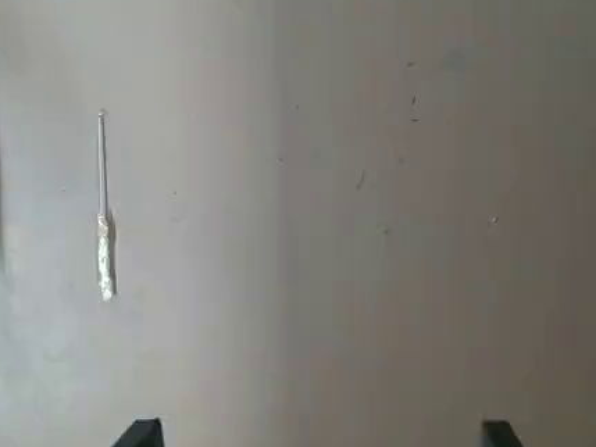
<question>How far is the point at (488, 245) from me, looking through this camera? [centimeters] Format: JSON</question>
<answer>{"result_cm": 55.0}</answer>
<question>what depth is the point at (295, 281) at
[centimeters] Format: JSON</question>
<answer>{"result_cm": 57.4}</answer>
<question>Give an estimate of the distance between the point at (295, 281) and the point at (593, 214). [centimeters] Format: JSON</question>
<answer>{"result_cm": 32.4}</answer>
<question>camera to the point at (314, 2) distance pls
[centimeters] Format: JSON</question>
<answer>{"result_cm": 54.4}</answer>
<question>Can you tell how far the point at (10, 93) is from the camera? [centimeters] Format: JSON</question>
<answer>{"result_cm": 58.3}</answer>
